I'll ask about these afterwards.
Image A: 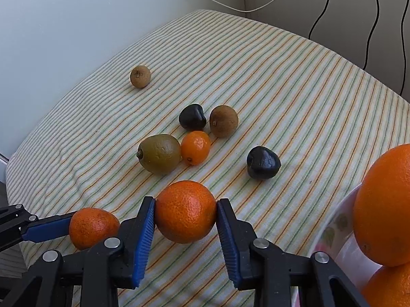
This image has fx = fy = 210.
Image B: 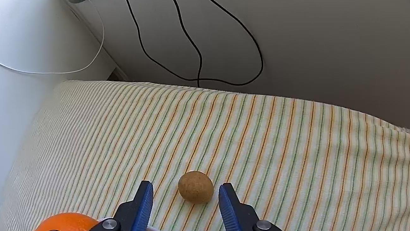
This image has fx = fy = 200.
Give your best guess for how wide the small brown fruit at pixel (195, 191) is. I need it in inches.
1.1
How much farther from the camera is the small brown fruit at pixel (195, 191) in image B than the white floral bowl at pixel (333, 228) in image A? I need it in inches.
1.9
